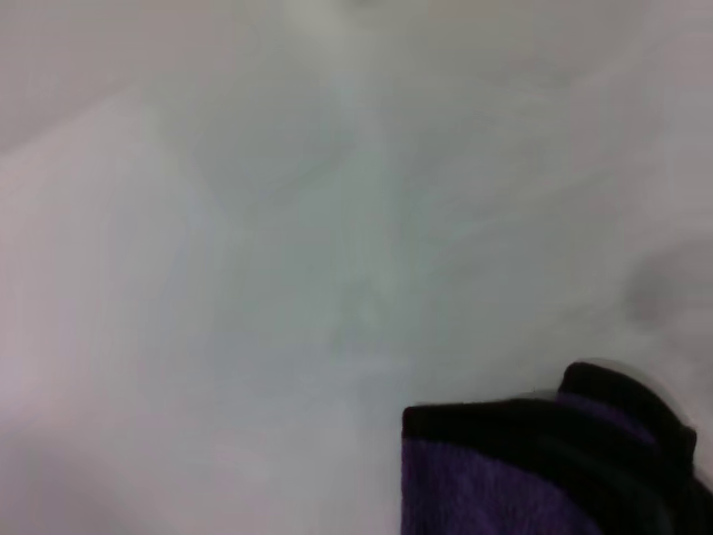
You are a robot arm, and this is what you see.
Is the spot at (77, 437) at less than 20 in from the camera? (yes/no) Yes.
Tell me the distance from the viewpoint to the spot at (67, 45). Answer in a sentence. The spot at (67, 45) appears at a camera distance of 13.2 in.
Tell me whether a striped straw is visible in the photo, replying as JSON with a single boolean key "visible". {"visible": false}
how far away is the spot at (224, 280) from the spot at (260, 344)
Answer in a sentence. The real-world distance between the spot at (260, 344) and the spot at (224, 280) is approximately 1.4 in.
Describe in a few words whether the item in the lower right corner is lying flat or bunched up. Bunched up and folded
I'd like the distance from the camera to the spot at (224, 280). Answer in a sentence. Along the camera's viewing axis, the spot at (224, 280) is 12.9 in out.
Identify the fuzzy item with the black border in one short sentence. It looks like a purple cloth with black edging.
